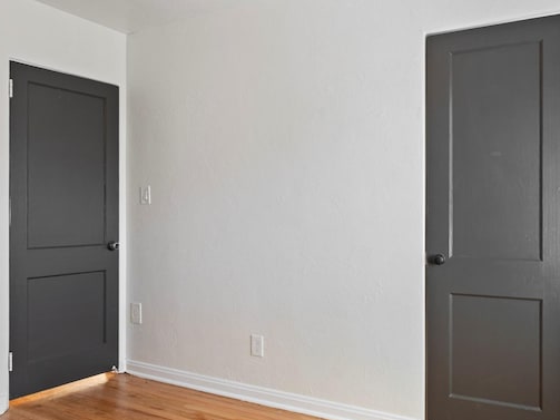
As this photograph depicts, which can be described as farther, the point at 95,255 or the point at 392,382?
the point at 95,255

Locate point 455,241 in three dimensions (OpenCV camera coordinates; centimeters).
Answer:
(90, 16, 283)

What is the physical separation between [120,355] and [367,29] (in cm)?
278

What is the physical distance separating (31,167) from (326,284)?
1.94 meters

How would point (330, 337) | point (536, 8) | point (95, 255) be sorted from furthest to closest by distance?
point (95, 255)
point (330, 337)
point (536, 8)

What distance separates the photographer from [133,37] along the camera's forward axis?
3971mm

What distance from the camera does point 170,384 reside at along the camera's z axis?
369 cm

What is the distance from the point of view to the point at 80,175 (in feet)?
11.9

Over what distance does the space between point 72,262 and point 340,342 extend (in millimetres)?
1822

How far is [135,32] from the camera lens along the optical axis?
3953 mm

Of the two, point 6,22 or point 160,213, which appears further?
point 160,213

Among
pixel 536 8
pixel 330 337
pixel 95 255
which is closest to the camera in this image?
pixel 536 8

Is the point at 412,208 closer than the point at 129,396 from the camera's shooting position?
Yes

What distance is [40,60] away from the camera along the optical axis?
11.0 ft

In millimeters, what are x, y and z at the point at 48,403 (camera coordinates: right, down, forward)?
(-1420, 1188, 3265)

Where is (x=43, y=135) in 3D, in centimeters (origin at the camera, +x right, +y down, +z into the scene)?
(-149, -47, 339)

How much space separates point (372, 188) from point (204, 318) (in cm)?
144

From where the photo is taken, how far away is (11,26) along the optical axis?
320 centimetres

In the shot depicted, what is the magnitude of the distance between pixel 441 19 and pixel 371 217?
108 centimetres

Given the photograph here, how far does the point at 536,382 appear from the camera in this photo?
264 centimetres

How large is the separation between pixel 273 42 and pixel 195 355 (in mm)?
2091

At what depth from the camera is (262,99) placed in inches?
133

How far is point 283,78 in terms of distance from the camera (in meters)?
3.30
